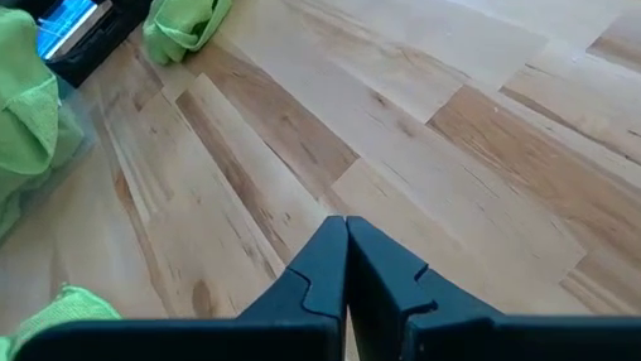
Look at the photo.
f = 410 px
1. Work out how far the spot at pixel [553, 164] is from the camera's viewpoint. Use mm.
roughly 222 millimeters
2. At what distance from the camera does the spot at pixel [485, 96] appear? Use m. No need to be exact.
roughly 0.26 meters
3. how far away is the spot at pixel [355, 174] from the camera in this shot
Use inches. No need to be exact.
roughly 11 inches
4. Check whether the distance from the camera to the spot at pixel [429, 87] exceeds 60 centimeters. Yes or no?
no
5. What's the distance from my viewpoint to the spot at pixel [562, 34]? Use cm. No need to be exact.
roughly 25 centimeters
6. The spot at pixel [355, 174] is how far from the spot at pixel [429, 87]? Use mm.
roughly 79 millimeters
